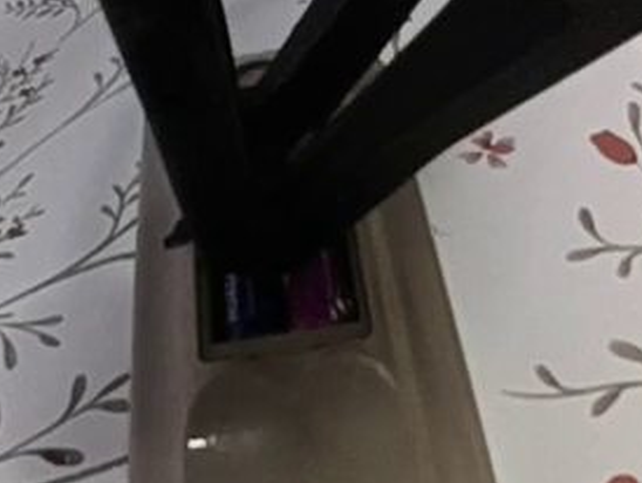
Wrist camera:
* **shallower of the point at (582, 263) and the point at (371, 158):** point at (371, 158)
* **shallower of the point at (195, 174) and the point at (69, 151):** point at (195, 174)
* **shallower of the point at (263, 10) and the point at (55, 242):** point at (55, 242)
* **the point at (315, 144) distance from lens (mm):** 102
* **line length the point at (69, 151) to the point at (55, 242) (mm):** 27
